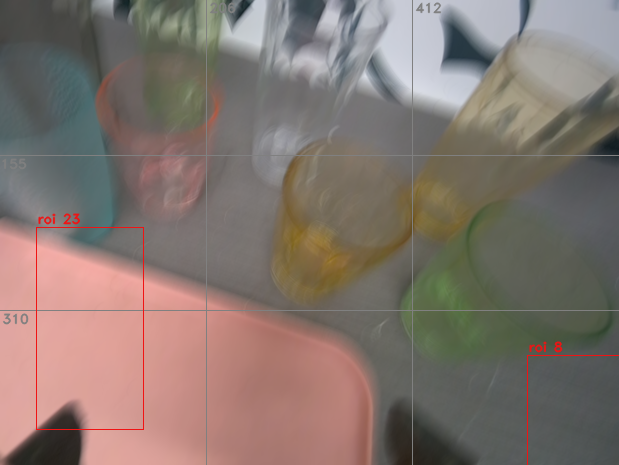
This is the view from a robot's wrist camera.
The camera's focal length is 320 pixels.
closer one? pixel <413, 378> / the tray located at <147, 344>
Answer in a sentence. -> The tray located at <147, 344> is closest.
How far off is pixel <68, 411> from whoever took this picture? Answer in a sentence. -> It's 7.4 cm away.
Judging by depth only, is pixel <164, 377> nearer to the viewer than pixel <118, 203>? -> Yes.
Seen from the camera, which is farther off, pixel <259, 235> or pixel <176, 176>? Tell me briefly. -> Pixel <259, 235>, by depth.
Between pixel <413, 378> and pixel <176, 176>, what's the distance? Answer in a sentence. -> My estimate is 22.8 cm.
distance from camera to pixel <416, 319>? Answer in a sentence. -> It's roughly 26.6 cm from the lens.
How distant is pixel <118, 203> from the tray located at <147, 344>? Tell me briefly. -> approx 12.4 cm
